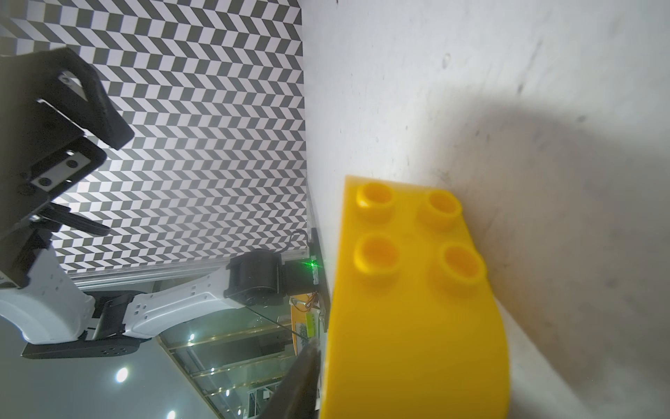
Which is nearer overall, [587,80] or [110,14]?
[587,80]

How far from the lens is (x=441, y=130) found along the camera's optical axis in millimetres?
69

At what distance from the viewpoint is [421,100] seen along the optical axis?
0.077 meters

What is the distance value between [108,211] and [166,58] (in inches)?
15.11

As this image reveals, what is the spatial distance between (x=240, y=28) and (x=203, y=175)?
0.315m

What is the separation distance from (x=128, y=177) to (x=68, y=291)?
26.5 cm

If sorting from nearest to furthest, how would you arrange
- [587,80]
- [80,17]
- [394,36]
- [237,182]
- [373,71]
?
[587,80] → [394,36] → [373,71] → [80,17] → [237,182]

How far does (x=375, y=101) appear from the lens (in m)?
0.113

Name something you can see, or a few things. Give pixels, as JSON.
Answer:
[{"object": "top yellow brick", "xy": [416, 307]}]

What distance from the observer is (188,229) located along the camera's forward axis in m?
0.664

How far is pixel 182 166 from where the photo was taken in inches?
22.02

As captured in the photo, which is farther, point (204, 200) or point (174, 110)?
point (204, 200)

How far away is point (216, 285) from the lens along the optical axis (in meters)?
0.401

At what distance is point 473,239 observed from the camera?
0.062 metres

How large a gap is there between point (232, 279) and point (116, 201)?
1.387 feet

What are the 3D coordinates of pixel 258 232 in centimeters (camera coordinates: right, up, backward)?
(-26.5, -5.0, -73.4)

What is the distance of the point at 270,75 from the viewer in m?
0.501

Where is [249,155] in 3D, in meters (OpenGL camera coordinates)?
(-0.234, 0.140, -0.585)
